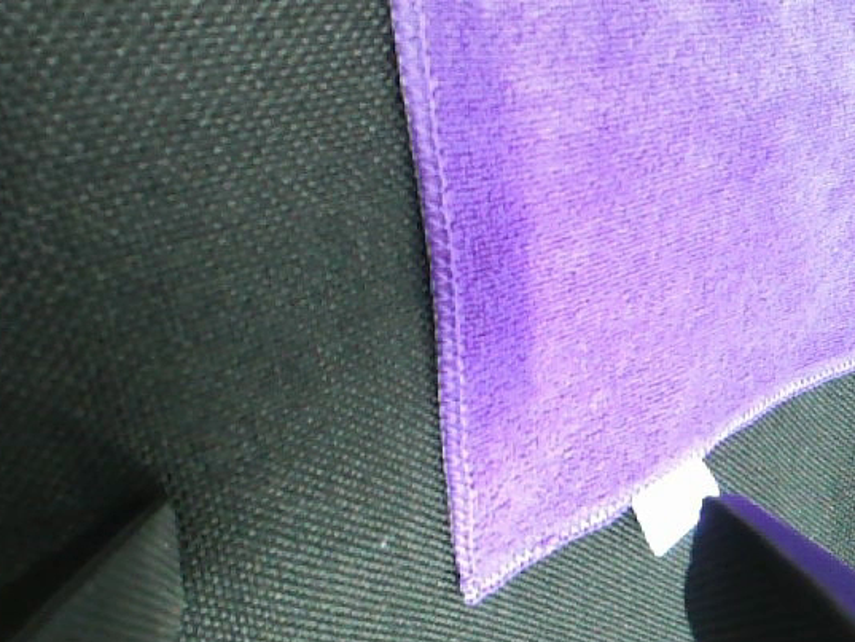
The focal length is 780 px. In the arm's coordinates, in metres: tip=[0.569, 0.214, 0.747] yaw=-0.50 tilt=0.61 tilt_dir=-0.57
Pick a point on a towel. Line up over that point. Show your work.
Towel: at (680, 195)
Spot straight below the gripper: (344, 473)
Offset right in the picture ≈ 0.088 m
Offset up in the picture ≈ 0.040 m
Picture right, in the arm's axes = (cos(yaw), sin(yaw)) = (cos(-0.50), sin(-0.50)) = (0.878, -0.479)
Picture up, in the arm's axes = (-sin(yaw), cos(yaw)) = (0.479, 0.878)
Move = offset right × picture right + offset up × picture up = 0.088 × (0.878, -0.479) + 0.040 × (0.479, 0.878) = (0.096, -0.007) m
New position = tip + move = (0.569, 0.214) + (0.096, -0.007) = (0.665, 0.207) m
Distance to move = √(0.096² + (-0.007)²) = 0.096 m
Already lined up (within 0.02 m)? 0.096 ≥ 0.02, so no
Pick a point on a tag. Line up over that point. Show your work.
Tag: at (666, 508)
Spot straight below the gripper: (344, 473)
Offset right in the picture ≈ 0.099 m
Offset up in the picture ≈ -0.045 m
Picture right, in the arm's axes = (cos(yaw), sin(yaw)) = (cos(-0.50), sin(-0.50)) = (0.878, -0.479)
Picture up, in the arm's axes = (-sin(yaw), cos(yaw)) = (0.479, 0.878)
Move = offset right × picture right + offset up × picture up = 0.099 × (0.878, -0.479) + (-0.045) × (0.479, 0.878) = (0.065, -0.087) m
New position = tip + move = (0.569, 0.214) + (0.065, -0.087) = (0.634, 0.127) m
Distance to move = √(0.065² + (-0.087)²) = 0.109 m
Already lined up (within 0.02 m)? 0.109 ≥ 0.02, so no
